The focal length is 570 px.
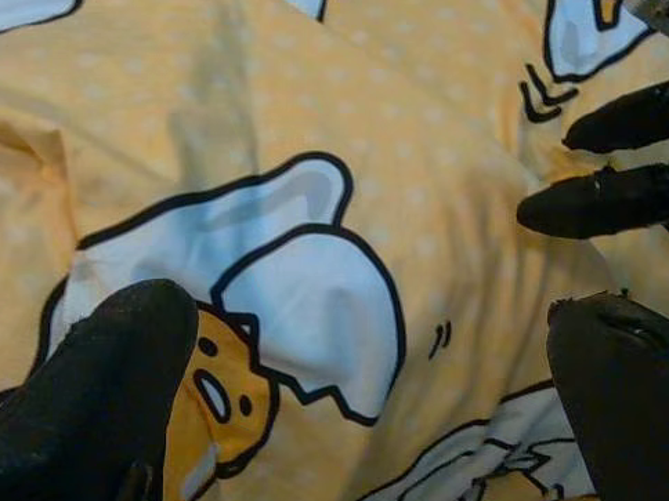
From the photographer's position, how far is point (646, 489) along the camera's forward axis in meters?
0.07

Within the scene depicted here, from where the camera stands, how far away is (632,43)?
1.152 ft

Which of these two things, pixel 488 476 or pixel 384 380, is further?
pixel 488 476

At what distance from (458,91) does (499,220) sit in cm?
8.5

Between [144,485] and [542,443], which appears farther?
[542,443]

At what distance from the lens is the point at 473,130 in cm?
32.7

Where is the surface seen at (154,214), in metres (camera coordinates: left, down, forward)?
(0.087, -0.017, 0.267)

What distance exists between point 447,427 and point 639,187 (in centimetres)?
18.1

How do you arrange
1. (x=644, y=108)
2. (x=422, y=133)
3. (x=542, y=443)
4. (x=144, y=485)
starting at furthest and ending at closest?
(x=542, y=443) > (x=422, y=133) > (x=644, y=108) > (x=144, y=485)

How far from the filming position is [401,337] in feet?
0.97

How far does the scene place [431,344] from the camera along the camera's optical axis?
0.31 meters

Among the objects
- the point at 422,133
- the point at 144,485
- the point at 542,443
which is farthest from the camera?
the point at 542,443

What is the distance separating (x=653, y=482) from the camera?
0.07 metres

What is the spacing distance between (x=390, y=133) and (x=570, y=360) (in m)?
0.25

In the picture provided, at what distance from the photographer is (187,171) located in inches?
11.25

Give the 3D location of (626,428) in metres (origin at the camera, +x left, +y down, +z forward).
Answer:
(-0.040, 0.025, 0.077)

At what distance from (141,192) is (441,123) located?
0.566 ft

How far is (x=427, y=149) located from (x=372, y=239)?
0.210 feet

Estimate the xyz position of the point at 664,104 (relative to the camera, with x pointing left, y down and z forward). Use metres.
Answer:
(-0.150, -0.066, 0.257)

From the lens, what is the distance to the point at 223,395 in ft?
0.92

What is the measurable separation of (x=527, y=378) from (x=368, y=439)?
10.6 cm

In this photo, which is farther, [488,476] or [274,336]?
[488,476]

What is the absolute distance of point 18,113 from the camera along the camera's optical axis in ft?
0.93
